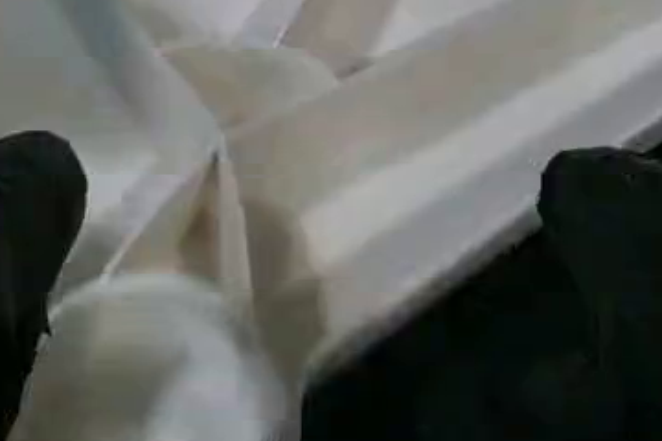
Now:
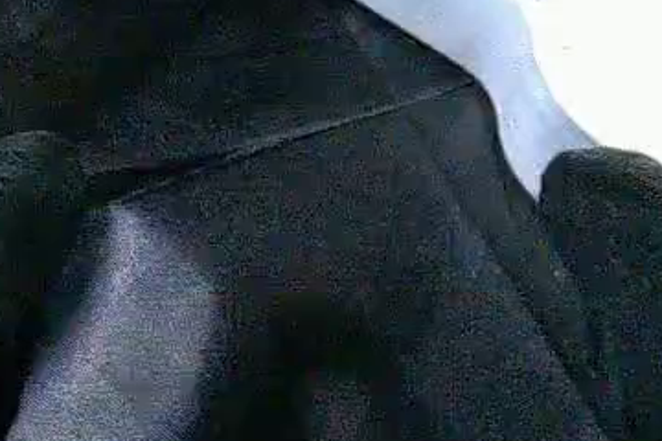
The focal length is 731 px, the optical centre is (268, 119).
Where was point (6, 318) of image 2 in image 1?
on the gripper
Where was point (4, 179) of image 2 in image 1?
on the gripper
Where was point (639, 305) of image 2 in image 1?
on the gripper
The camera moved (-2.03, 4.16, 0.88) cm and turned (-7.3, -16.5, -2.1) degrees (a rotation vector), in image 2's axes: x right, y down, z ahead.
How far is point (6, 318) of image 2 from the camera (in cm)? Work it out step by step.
Same point in image 1: it moves with the camera, so can't triangulate
Estimated depth ≈ 7.6 cm
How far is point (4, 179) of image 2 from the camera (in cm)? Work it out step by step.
Same point in image 1: it moves with the camera, so can't triangulate
Estimated depth ≈ 8.0 cm
